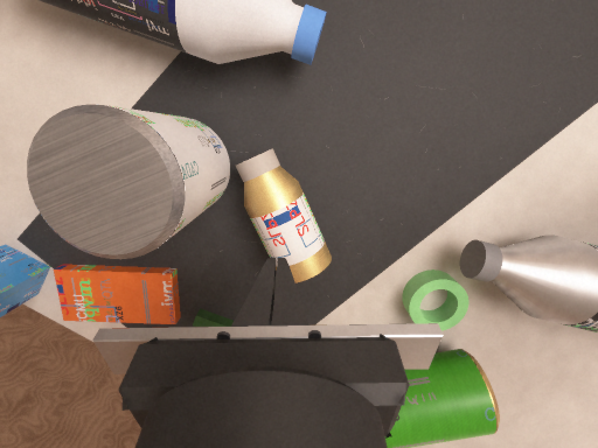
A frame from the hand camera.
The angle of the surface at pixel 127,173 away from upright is 90 degrees.
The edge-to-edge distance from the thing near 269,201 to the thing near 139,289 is 3.4 inches.
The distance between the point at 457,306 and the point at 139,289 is 10.7 inches.
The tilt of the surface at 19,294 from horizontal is 90 degrees.
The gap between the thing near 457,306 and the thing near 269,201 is 3.1 inches.
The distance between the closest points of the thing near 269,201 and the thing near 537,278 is 4.1 inches.
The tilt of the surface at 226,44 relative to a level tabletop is 61 degrees.
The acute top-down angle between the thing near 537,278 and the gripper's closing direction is 15 degrees.
